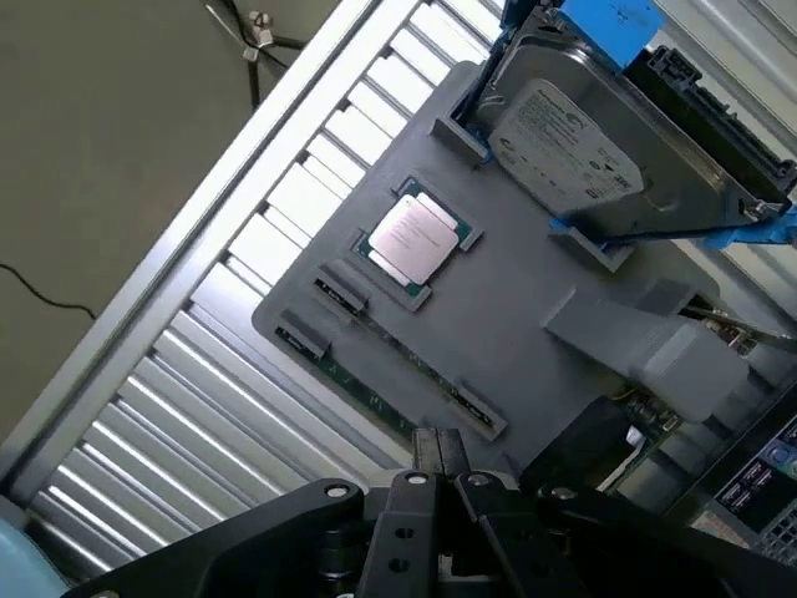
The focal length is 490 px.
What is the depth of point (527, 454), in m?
0.313
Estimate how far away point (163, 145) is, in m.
1.078
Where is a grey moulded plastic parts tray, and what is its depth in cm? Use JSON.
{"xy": [455, 351], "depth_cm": 30.7}
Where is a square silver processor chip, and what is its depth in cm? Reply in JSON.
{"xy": [414, 237], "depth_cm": 28.4}
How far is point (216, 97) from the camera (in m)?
1.061
